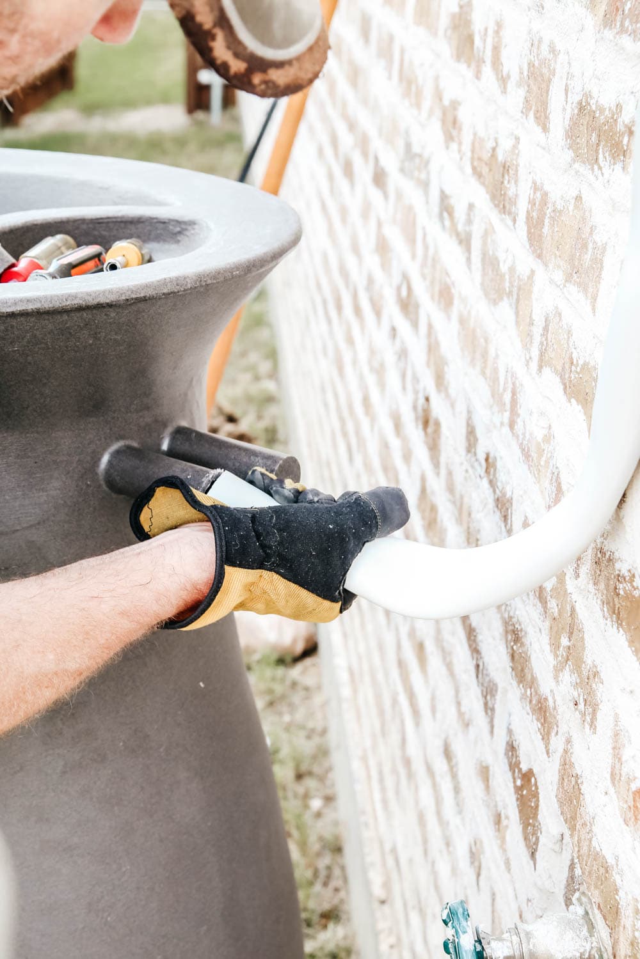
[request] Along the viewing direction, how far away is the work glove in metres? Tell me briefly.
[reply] The work glove appears at a camera distance of 1.049 meters.
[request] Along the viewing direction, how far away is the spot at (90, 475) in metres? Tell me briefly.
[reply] The spot at (90, 475) appears at a camera distance of 1.156 meters.
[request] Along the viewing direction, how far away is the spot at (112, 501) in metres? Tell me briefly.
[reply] The spot at (112, 501) appears at a camera distance of 1.176 meters.
